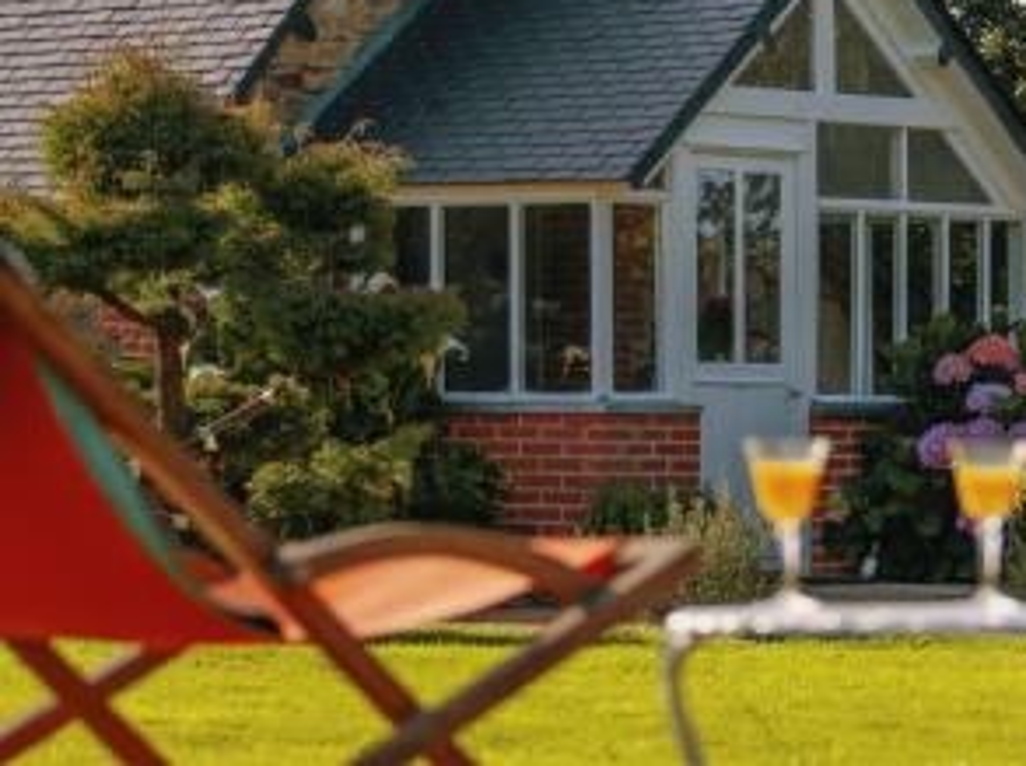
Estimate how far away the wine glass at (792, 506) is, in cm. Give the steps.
Opposite edges: (788, 437), (788, 597)
Real size ≈ 23.1 cm
Size in pixels = 597 - 437 = 160 px
Focal length ≈ 4160 px
Distance from the camera = focal length * real size / size in pixels = 4160 * 23.1 / 160 = 600.6 cm
